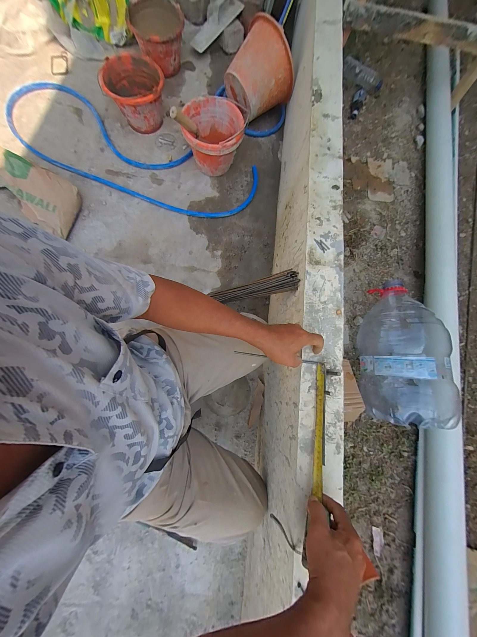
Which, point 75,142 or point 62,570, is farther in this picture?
point 75,142

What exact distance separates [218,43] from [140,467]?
1770 mm

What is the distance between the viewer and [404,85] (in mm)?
1057

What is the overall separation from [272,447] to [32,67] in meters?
1.98

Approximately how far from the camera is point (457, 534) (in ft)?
1.97

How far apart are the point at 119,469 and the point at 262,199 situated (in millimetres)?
1041

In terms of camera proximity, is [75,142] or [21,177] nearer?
[21,177]

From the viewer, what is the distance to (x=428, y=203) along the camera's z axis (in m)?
0.94

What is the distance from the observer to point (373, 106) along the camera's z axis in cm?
101.6

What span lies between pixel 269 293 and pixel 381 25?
1130 mm

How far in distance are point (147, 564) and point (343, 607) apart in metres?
0.78

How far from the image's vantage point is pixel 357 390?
66.3cm

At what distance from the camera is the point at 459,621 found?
1.895ft

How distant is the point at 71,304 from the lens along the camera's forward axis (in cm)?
23.5

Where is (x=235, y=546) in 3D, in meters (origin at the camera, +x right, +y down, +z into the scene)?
(-0.009, 0.802, 0.724)

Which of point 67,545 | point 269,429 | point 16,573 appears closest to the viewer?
point 16,573

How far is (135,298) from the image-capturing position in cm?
32.5

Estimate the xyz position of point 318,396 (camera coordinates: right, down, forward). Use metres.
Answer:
(0.170, 0.167, 0.439)

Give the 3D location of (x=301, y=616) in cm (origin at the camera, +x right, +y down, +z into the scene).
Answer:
(7.7, 36.1, 24.9)

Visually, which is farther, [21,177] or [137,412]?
[21,177]

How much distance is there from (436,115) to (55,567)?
1.87 metres

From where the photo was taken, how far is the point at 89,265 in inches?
10.68

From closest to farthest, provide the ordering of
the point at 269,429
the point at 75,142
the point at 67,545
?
1. the point at 67,545
2. the point at 269,429
3. the point at 75,142
